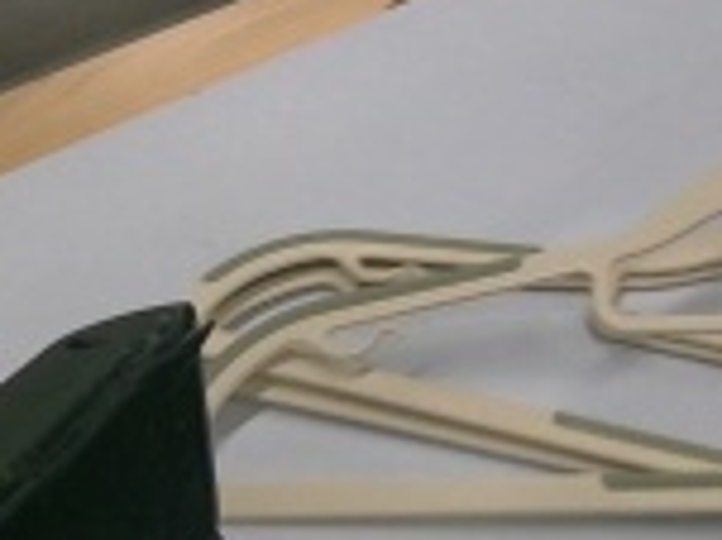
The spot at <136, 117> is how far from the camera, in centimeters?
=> Approximately 51.8 cm.
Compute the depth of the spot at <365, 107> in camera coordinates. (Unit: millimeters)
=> Approximately 468 mm.
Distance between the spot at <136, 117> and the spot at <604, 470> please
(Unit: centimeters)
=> Approximately 30.6 cm.
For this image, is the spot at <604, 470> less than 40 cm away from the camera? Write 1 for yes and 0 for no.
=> 1
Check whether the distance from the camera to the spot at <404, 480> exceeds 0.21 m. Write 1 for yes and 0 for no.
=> 1
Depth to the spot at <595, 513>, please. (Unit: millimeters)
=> Approximately 297 mm.
